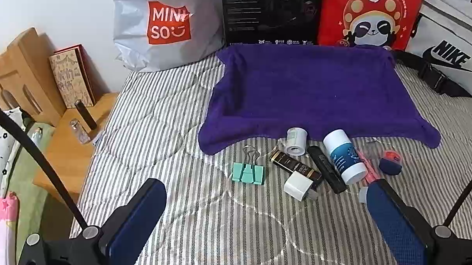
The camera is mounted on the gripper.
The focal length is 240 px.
Which direction of camera yaw, right or left, would take the white pill bottle at (341, 151) farther from the middle of the image?
Options: right | left

left

If a pan meant to centre the white pill bottle at (341, 151) went the right way but far too far, which edge of the view would the white pill bottle at (341, 151) drift toward, left or right?
Options: right | left

left

